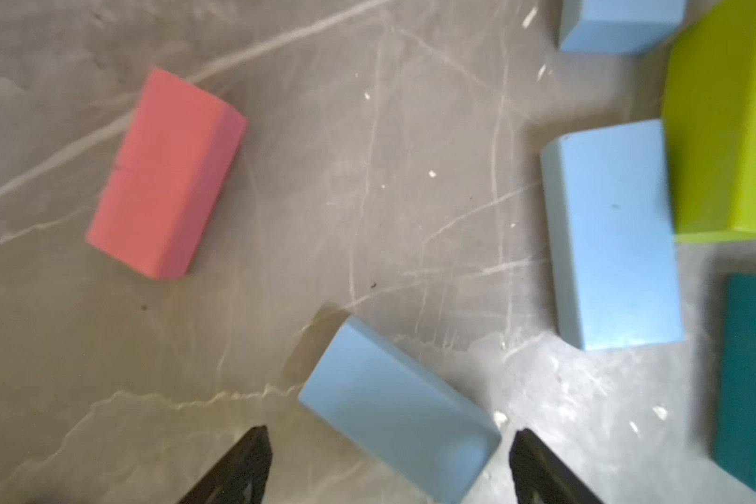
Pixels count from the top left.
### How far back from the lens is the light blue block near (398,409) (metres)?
Roughly 0.096 m.

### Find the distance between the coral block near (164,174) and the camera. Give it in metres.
Around 0.100 m.

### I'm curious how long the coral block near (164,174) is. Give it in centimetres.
Around 5.7 cm long.

